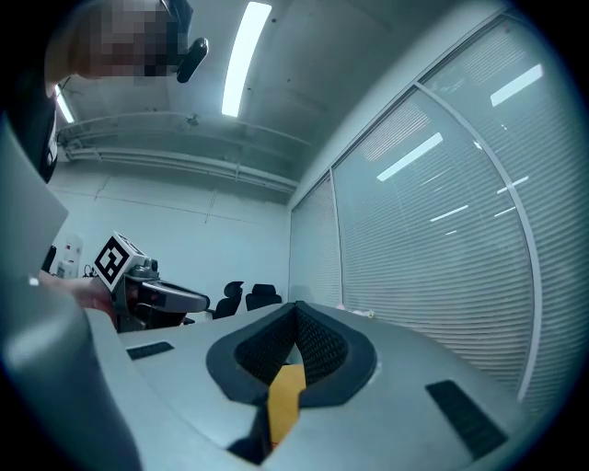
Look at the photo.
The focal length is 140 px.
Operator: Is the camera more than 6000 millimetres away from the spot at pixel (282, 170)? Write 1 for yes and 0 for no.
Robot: 0
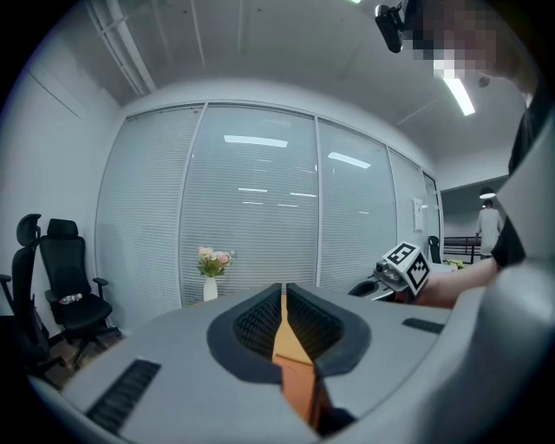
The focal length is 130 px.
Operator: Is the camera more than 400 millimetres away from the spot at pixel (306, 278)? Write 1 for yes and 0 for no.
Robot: 1
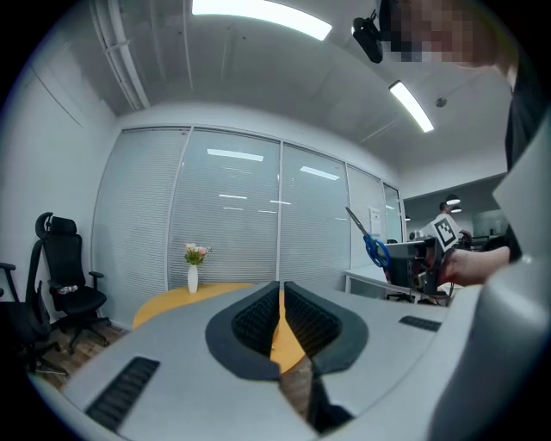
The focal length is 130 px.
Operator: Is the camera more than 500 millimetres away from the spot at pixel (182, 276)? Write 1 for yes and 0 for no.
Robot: 1
